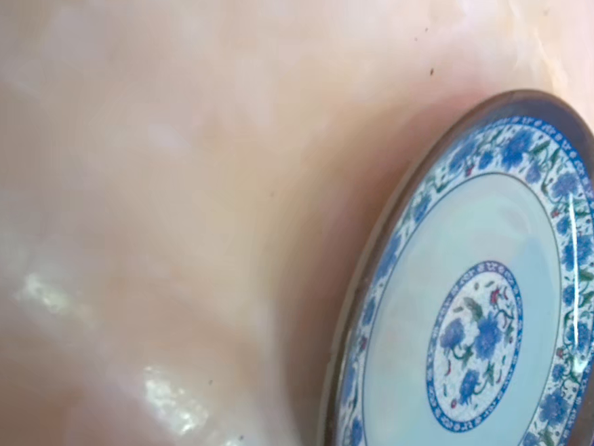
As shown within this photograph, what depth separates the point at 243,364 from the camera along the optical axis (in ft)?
0.325

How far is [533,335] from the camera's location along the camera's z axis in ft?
0.536

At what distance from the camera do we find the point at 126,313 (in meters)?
0.085

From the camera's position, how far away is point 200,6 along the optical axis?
0.089 meters

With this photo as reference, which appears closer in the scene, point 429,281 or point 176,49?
point 176,49

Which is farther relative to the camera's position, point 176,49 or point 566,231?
point 566,231

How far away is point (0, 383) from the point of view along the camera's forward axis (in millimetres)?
75

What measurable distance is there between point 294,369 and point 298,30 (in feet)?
0.233

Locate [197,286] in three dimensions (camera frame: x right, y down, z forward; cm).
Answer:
(-1.9, 1.2, 9.2)

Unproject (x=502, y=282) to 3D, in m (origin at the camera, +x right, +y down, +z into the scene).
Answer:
(0.070, 0.019, 0.148)

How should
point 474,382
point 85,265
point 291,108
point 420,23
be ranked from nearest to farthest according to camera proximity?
1. point 85,265
2. point 291,108
3. point 420,23
4. point 474,382

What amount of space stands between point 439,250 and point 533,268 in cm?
5.6

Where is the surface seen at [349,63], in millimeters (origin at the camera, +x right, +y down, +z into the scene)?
(13, -34, 109)

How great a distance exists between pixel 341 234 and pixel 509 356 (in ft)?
0.295

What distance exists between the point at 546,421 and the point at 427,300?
9.3cm

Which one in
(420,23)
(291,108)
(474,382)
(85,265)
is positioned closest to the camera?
(85,265)

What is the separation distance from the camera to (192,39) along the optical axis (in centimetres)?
8.8

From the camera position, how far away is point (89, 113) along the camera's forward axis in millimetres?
80

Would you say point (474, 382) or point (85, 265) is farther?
point (474, 382)

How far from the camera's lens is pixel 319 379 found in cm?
11.2

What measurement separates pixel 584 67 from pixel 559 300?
86 mm

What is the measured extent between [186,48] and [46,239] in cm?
3.9

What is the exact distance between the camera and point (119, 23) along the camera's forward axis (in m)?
0.081
